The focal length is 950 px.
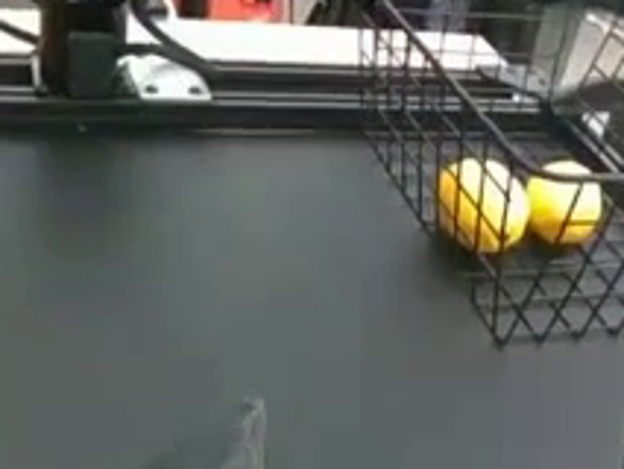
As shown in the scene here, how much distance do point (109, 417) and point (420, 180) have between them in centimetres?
30.2

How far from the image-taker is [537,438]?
46.6cm

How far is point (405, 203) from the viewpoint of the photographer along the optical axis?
631 mm

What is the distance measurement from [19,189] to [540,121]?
0.401 meters

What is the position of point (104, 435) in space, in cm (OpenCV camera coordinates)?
(-9.2, 8.9, 42.4)

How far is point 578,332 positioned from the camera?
0.542m

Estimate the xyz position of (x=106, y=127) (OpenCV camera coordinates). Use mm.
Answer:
(-135, -70, 644)

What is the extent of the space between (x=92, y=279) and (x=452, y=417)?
0.203 metres

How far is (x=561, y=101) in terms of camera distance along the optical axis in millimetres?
753

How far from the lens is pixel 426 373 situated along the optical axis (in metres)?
0.493

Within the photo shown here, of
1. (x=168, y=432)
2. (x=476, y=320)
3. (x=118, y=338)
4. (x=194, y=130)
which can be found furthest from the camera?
(x=194, y=130)

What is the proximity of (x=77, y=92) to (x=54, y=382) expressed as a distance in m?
0.249

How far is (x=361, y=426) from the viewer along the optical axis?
0.455m

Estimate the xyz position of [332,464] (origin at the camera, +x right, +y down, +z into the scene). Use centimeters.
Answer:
(1.0, 10.5, 43.0)

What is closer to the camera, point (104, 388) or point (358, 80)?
point (104, 388)

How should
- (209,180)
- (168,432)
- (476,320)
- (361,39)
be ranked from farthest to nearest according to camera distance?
1. (361,39)
2. (209,180)
3. (476,320)
4. (168,432)

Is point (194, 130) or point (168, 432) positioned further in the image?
point (194, 130)

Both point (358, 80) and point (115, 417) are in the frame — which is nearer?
point (115, 417)

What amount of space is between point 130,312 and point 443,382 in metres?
0.166

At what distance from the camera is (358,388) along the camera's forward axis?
0.476m

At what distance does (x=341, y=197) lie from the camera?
624mm

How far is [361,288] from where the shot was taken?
21.47 inches

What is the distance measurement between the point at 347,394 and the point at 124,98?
10.95 inches
